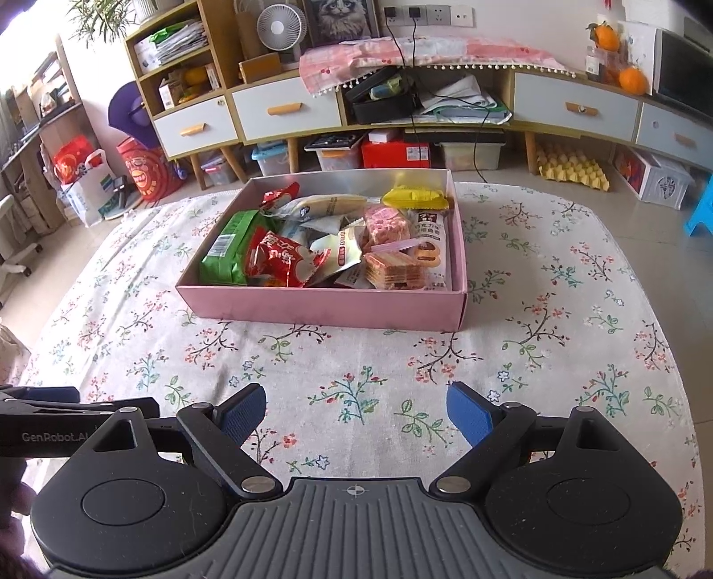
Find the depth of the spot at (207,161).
roughly 118.4 cm
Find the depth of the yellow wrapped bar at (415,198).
roughly 30.4 cm
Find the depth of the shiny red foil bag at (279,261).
roughly 27.0 cm
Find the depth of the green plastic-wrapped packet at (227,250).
roughly 29.5 cm
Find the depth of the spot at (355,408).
roughly 22.8 cm
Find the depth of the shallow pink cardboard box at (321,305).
roughly 25.9 cm
